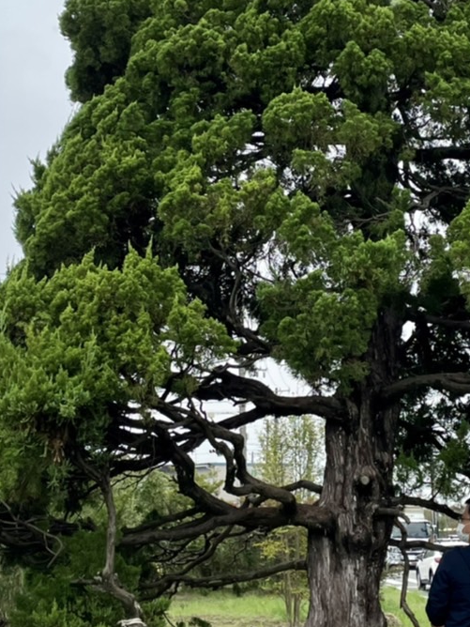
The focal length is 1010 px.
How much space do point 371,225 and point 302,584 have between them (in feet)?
36.9

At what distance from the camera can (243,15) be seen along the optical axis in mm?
5546

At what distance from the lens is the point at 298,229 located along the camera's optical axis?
4.97 m

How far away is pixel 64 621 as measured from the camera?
5349 millimetres

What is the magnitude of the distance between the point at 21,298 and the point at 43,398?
77 cm

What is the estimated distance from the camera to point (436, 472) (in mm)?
6833

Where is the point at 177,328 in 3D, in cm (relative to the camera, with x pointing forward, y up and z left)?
(488, -7, 27)

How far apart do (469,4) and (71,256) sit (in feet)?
8.84

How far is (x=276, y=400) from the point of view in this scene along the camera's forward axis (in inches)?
230

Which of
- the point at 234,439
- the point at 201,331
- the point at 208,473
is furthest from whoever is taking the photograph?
the point at 208,473

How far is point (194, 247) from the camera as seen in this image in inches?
209

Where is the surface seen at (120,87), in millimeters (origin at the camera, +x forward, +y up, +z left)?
(5956, 1336, 674)

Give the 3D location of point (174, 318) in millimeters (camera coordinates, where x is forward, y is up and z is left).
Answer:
(4879, -21, 290)

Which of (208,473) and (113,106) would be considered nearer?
(113,106)

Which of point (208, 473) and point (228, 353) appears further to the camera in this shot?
point (208, 473)

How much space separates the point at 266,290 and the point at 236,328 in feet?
1.88

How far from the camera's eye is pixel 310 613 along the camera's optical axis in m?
6.04

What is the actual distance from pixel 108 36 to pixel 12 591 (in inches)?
186

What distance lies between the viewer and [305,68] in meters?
5.49

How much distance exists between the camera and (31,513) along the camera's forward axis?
5551 mm

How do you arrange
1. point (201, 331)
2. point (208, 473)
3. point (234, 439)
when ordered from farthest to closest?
point (208, 473) → point (234, 439) → point (201, 331)

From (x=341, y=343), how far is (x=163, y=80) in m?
1.96

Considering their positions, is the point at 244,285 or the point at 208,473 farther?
the point at 208,473
